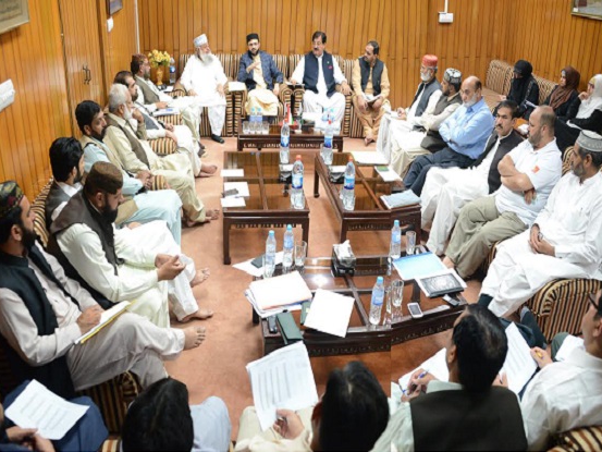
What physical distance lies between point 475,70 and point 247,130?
14.8 feet

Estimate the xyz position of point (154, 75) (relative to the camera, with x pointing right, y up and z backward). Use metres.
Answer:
(-2.11, 2.16, -8.52)

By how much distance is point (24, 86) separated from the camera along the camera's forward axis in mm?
3789

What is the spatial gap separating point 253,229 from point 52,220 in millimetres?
2256

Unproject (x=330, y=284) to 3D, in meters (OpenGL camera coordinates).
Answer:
(0.19, -0.37, -3.76)

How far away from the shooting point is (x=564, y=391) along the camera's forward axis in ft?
7.41

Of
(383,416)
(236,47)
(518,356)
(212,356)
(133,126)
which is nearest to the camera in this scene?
(383,416)

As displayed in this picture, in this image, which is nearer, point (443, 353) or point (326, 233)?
point (443, 353)

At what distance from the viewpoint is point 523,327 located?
320 centimetres

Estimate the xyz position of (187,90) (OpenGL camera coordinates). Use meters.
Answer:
(-1.54, 1.83, -8.06)

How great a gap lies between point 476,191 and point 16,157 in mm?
3604

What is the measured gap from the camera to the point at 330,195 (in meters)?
5.19

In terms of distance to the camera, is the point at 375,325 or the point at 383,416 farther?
the point at 375,325

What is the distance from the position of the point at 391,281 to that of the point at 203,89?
5232 mm

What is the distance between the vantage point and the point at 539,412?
227cm

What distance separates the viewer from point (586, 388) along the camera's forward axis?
2256 millimetres

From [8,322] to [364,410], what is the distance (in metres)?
1.62

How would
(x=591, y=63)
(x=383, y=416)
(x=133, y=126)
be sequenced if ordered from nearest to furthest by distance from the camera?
1. (x=383, y=416)
2. (x=133, y=126)
3. (x=591, y=63)

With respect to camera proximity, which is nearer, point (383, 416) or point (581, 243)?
point (383, 416)

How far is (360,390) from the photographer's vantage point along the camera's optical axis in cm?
179

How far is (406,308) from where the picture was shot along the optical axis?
3.58 m

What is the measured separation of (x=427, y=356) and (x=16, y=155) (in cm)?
286

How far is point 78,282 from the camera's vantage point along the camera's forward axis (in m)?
3.21
